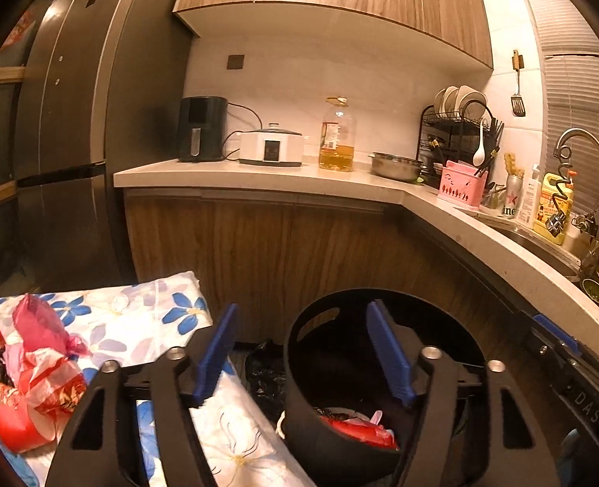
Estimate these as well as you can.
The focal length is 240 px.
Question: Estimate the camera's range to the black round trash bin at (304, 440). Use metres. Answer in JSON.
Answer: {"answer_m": 0.172}

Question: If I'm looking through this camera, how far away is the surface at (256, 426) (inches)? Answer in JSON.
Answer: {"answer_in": 7.7}

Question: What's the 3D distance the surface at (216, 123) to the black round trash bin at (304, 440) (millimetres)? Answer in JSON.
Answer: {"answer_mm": 1092}

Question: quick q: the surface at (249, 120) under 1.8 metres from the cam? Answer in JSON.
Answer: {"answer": true}

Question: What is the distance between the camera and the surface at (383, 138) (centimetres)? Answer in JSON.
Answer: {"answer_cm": 114.3}

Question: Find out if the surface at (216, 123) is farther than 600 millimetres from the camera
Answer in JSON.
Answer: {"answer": true}

